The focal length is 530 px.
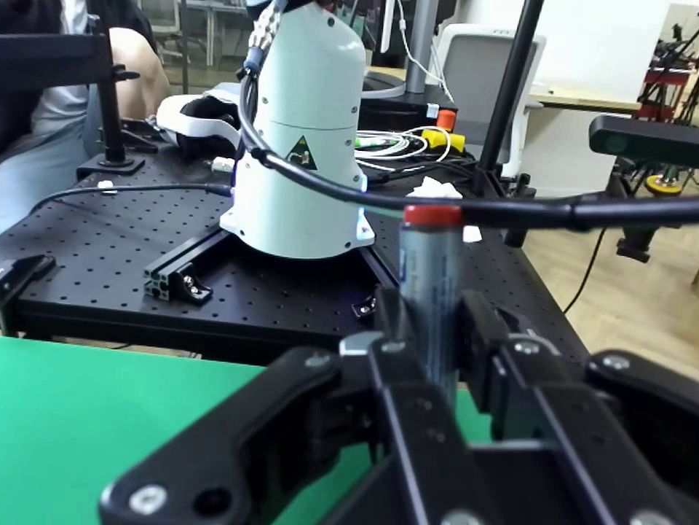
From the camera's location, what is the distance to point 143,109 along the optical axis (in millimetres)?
1262

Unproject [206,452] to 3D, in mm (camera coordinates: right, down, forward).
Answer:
(-25, 33, 91)

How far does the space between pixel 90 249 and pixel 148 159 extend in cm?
32.9

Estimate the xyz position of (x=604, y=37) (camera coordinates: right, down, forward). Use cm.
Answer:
(130.8, -115.4, 278.6)

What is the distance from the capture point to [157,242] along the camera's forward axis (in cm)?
63.6

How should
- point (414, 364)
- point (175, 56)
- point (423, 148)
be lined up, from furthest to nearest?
point (175, 56) > point (423, 148) > point (414, 364)

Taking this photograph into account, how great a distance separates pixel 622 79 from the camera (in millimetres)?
2850

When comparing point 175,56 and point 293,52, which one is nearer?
point 293,52

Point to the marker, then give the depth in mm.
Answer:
(432, 270), 157 mm

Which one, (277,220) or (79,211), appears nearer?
(277,220)

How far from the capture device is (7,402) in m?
0.393

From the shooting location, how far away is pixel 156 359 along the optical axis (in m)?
0.455

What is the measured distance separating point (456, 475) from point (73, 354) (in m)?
0.450

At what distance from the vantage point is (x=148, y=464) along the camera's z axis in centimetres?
8.8

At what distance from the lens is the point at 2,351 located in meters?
0.442

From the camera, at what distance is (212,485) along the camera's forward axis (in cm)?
8.5

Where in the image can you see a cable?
(522,214)

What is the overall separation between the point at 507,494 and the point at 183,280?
48.9cm

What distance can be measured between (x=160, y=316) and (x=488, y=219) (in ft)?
1.385
